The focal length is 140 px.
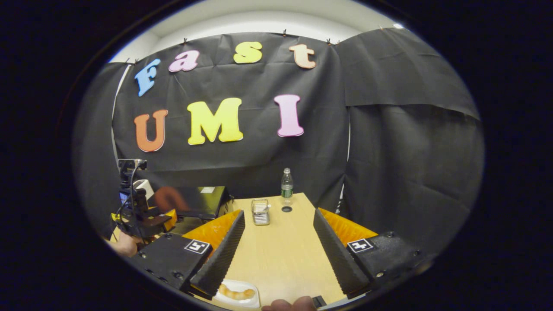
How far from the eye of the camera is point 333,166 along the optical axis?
38.45 inches

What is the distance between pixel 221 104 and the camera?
2.426ft

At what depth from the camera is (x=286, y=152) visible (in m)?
0.880

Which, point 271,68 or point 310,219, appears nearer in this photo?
point 310,219

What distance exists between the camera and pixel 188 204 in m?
0.388

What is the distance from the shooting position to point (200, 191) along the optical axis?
49.0 cm

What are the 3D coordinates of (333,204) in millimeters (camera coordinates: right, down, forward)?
(486, 457, 1069)

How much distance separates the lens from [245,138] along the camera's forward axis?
81.2 cm

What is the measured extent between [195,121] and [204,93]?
21.4 centimetres

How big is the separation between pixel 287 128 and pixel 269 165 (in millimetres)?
282

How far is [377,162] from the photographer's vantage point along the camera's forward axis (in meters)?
0.693

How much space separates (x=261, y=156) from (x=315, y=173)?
408 millimetres

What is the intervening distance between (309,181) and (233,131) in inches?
25.42

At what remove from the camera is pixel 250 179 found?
0.862 m

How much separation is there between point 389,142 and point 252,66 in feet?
3.323

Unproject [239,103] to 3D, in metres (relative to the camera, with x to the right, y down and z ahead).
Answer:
(-0.234, -0.386, 0.764)

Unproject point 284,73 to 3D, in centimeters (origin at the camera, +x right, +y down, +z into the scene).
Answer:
(4.8, -65.9, 77.3)

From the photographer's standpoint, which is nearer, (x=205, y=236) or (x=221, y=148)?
(x=205, y=236)

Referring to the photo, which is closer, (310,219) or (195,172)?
(310,219)

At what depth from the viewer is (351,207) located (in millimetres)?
917

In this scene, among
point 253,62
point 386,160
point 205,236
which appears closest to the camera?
point 205,236

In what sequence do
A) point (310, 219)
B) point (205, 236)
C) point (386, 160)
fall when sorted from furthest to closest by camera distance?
point (386, 160), point (310, 219), point (205, 236)

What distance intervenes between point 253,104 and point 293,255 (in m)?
0.894
